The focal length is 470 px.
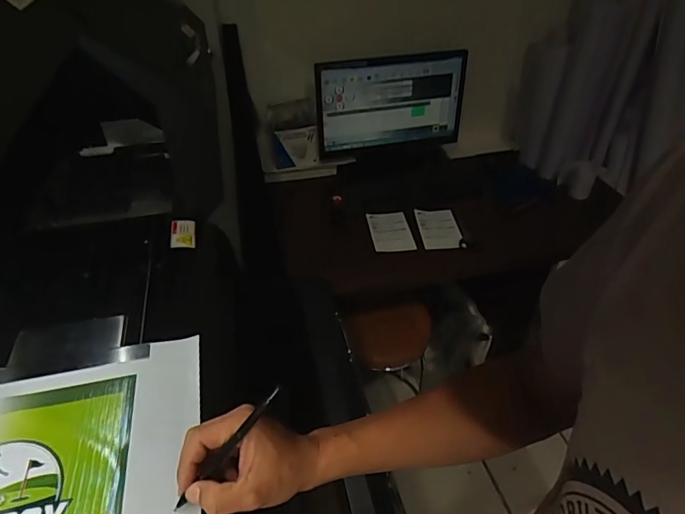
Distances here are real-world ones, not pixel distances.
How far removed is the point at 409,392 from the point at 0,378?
151.0 cm

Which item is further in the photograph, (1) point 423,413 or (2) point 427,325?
(2) point 427,325

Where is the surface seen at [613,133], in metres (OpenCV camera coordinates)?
(0.912, -0.415, 1.590)

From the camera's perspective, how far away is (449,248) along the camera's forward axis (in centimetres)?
120.5

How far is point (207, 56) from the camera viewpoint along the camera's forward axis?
1.019 metres

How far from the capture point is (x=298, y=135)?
1336 mm

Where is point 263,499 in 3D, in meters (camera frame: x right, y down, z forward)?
(-0.068, 0.208, 0.406)

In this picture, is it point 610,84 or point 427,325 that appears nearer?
point 427,325

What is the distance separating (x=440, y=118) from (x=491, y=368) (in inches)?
33.52

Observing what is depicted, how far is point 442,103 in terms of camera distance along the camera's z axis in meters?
1.392

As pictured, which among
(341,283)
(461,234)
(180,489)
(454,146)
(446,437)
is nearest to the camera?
(180,489)

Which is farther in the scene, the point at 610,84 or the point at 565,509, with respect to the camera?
the point at 610,84

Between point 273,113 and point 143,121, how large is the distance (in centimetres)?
45.5

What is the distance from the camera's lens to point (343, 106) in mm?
1322

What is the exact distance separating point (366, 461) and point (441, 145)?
120.0 cm

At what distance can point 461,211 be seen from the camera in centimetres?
131.7

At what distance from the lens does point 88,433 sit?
46.5 cm

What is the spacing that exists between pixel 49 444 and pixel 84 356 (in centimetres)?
10.7

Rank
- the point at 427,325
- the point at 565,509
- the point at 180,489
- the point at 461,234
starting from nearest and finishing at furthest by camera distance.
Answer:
the point at 565,509 → the point at 180,489 → the point at 461,234 → the point at 427,325

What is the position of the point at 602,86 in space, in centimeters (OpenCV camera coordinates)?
(84.2, -55.1, 153.1)

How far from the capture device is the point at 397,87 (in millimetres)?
1331

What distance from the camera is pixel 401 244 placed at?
120.8cm

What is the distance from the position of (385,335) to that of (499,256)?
0.366m
